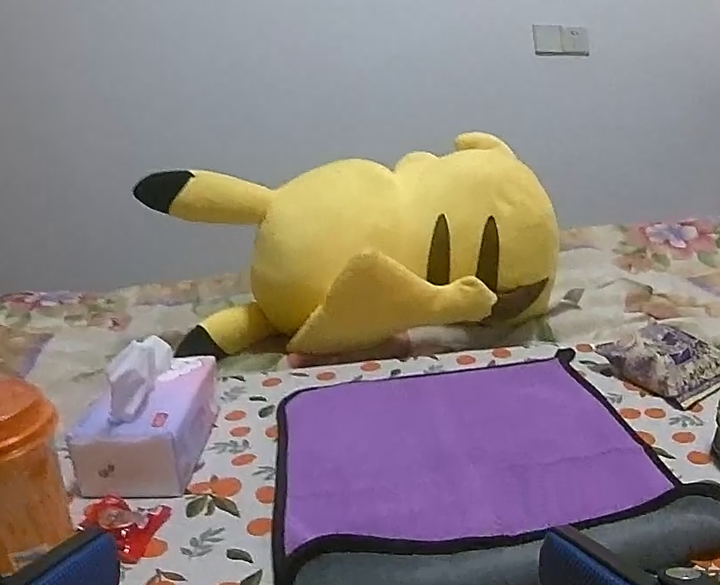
Seen from the camera, the surface at (542, 125) lies at a depth of one hundred eighty-three centimetres.
The z-distance from the camera to the surface at (593, 104) is one hundred eighty-three centimetres.
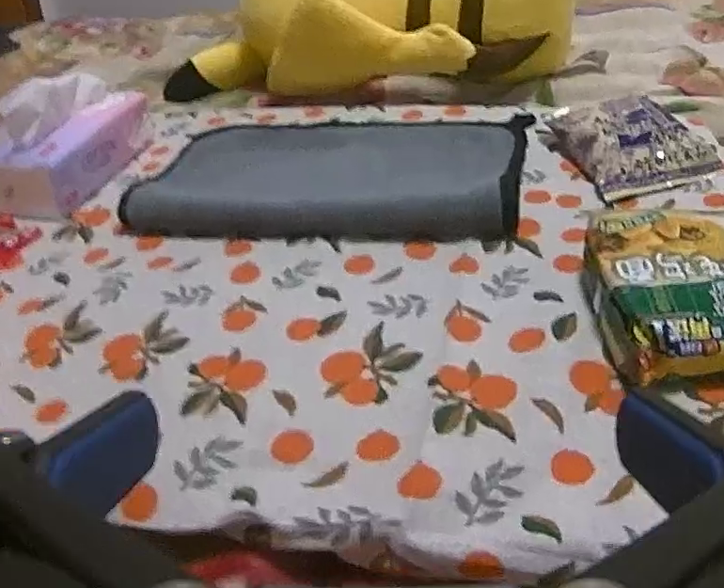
Seen from the camera, the surface at (367, 562) lies at a depth of thirty centimetres.
The z-distance from the camera to the surface at (196, 312) is forty-four centimetres.
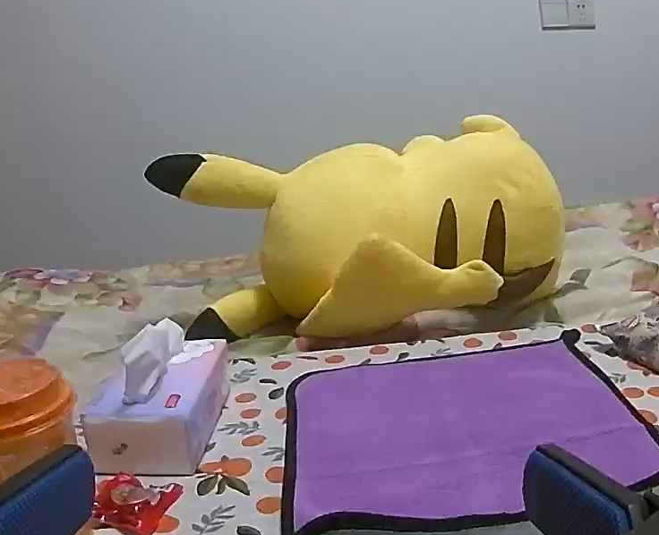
Seen from the camera, the surface at (25, 260) lies at a depth of one hundred ninety-one centimetres.
The z-distance from the camera to the surface at (647, 393) is fifty-five centimetres.
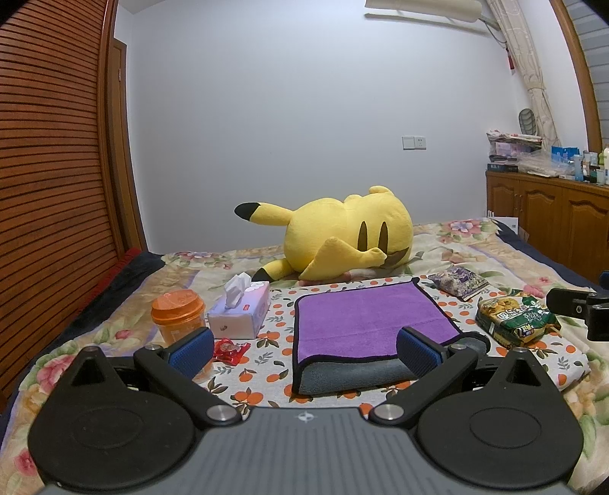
Seen from the camera, the surface at (533, 300) lies at a depth of forty-two centimetres.
The z-distance from the camera to the surface at (358, 63) is one hundred fifty-four centimetres.
